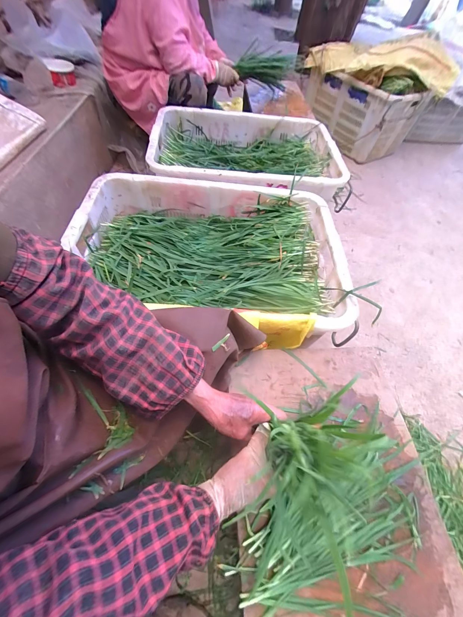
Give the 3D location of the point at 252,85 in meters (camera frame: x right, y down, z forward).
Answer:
(0.095, -0.992, 1.130)

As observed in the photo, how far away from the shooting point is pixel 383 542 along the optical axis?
41.7cm

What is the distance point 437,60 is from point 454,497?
2.034 metres

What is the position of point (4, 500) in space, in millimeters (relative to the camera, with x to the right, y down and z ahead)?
(-272, 230, 305)

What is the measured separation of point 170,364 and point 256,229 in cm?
55.3

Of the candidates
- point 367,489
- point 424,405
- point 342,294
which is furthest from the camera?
point 424,405

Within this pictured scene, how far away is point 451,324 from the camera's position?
3.347 ft

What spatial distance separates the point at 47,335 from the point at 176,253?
1.423ft

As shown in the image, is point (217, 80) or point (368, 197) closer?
point (217, 80)

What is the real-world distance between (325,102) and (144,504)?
184.9 cm

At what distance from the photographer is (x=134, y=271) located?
65.3 centimetres

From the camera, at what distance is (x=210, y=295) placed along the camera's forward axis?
64.0 centimetres

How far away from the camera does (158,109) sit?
3.289 ft

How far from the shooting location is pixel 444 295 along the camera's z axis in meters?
1.109

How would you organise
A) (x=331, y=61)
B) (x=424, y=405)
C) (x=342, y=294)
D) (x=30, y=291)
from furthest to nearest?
(x=331, y=61) > (x=424, y=405) > (x=342, y=294) > (x=30, y=291)

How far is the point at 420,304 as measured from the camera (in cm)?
106.6

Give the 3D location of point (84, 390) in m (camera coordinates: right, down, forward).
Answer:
(-0.240, 0.133, 0.414)

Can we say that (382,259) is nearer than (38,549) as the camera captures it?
No

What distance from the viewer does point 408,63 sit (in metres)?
1.345

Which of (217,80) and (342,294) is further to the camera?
(217,80)

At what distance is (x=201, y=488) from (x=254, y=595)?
17.8 centimetres

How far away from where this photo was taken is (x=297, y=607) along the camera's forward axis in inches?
14.31

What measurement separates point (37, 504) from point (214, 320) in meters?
0.333
